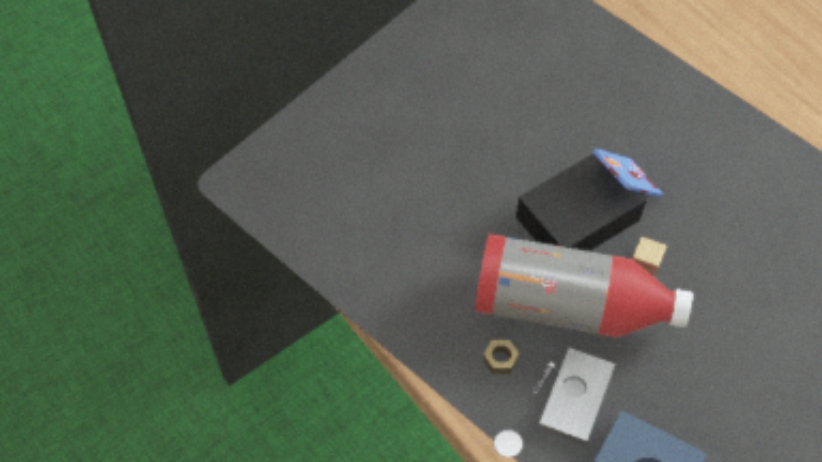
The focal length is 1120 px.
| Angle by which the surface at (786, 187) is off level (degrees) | 0 degrees |
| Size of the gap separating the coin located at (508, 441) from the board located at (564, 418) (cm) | 1.8 cm |
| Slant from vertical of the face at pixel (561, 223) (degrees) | 89 degrees |
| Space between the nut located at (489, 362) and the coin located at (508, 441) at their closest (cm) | 5.2 cm |
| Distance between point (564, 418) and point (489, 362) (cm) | 7.8 cm |
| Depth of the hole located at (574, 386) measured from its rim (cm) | 0.7 cm |
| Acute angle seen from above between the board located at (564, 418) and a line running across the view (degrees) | 68 degrees |
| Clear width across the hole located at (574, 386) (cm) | 2.1 cm |
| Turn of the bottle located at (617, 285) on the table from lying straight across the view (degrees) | 12 degrees |
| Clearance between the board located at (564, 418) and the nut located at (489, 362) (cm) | 3.6 cm |
